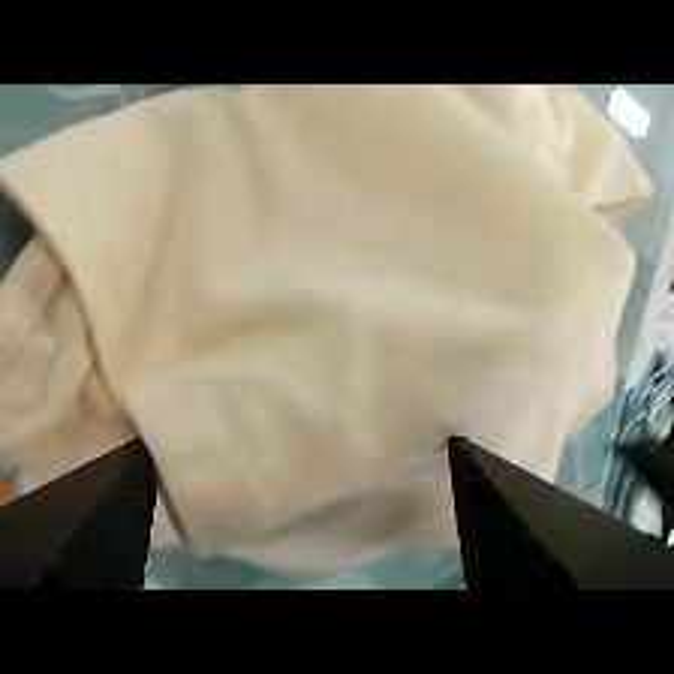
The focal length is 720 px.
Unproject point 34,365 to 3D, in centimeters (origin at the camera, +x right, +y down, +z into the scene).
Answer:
(-7.5, 0.5, 19.3)

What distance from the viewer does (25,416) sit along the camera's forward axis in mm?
195

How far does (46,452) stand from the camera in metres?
0.199

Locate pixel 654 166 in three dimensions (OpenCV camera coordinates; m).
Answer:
(0.320, -0.171, 0.679)

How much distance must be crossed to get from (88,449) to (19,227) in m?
0.063

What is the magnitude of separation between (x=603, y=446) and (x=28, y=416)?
27.76 inches

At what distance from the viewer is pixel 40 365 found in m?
0.194

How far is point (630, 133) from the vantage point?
598 mm

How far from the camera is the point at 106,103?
7.88 inches

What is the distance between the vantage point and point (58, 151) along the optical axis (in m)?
0.189

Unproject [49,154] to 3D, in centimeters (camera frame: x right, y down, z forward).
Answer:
(-6.9, -5.0, 18.7)

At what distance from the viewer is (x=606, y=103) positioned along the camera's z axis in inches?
20.95

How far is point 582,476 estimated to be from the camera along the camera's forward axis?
0.732 metres

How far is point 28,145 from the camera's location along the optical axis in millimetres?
184
